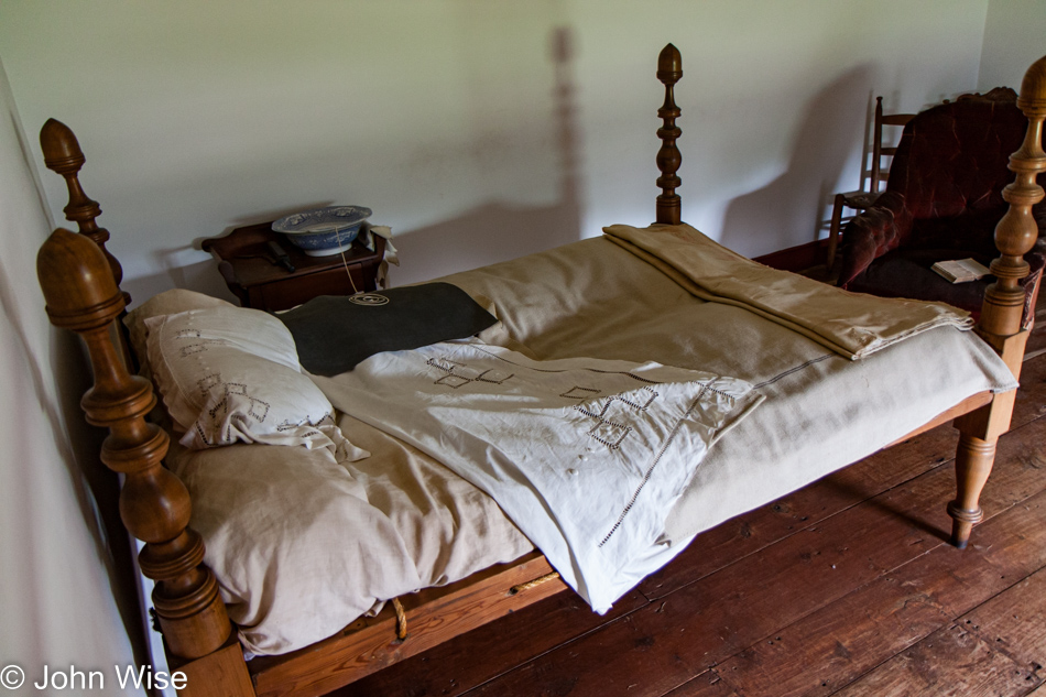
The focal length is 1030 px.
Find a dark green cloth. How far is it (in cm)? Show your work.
Position in the image: (381, 323)
Edges: (295, 338), (485, 309)
Size in pixels = √((485 − 295)² + (338 − 309)²) = 192 px
Actual size ≈ 48.0 cm
Depth = focal length × actual size ÷ size in pixels = 1030 × 48.0 ÷ 192 = 257.5 cm
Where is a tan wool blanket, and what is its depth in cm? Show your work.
Position in the image: (782, 291)
Edges: (603, 231), (970, 327)
Size in pixels = √((970 − 603)² + (327 − 231)²) = 379 px
Actual size ≈ 94.6 cm
Depth = focal length × actual size ÷ size in pixels = 1030 × 94.6 ÷ 379 = 257.1 cm
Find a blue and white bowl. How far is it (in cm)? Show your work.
Position in the image: (324, 228)
Edges: (273, 229), (369, 216)
Size in pixels = √((369 − 273)² + (229 − 216)²) = 97 px
Actual size ≈ 31.3 cm
Depth = focal length × actual size ÷ size in pixels = 1030 × 31.3 ÷ 97 = 332.4 cm
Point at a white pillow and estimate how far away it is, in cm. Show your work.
Position in the image: (238, 382)
Edges: (145, 325), (366, 455)
Size in pixels = √((366 − 145)² + (455 − 325)²) = 256 px
Actual size ≈ 52.1 cm
Depth = focal length × actual size ÷ size in pixels = 1030 × 52.1 ÷ 256 = 209.6 cm
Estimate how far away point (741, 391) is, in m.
2.225
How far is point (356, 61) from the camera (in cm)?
354.9
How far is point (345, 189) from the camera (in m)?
3.668
